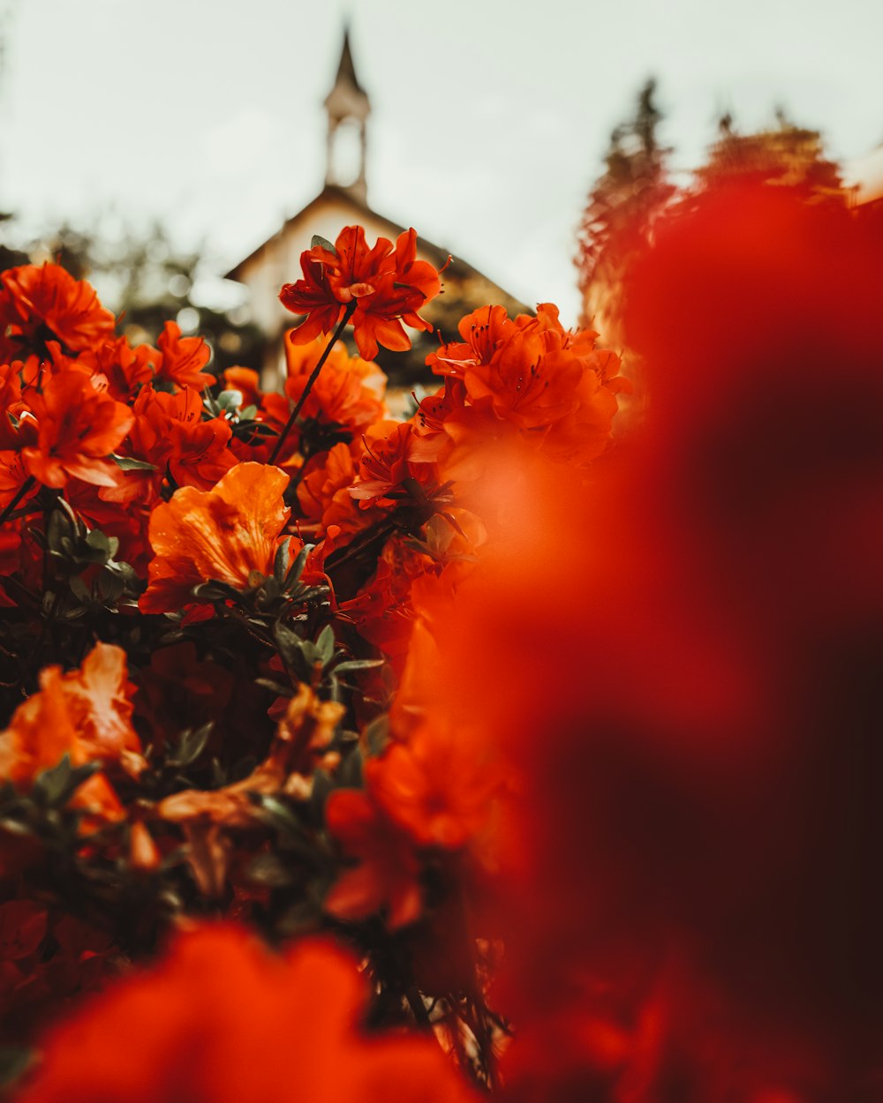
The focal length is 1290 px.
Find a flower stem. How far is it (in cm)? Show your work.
Location: (313, 379)
Opposite edges: (269, 462), (354, 300)
Size in pixels = sqrt((354 - 269)^2 + (462 - 300)^2) = 183 px
Physical size ≈ 7.2 cm
Depth = focal length * physical size / size in pixels = 1290 * 7.2 / 183 = 50.8 cm
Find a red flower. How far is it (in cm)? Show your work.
Location: (362, 290)
Opposite edges: (279, 298), (440, 283)
Size in pixels = sqrt((440 - 279)^2 + (298 - 283)^2) = 162 px
Physical size ≈ 6.2 cm
Depth = focal length * physical size / size in pixels = 1290 * 6.2 / 162 = 49.4 cm
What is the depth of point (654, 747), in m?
0.333
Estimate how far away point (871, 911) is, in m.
0.328
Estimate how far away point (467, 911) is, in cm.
34.7
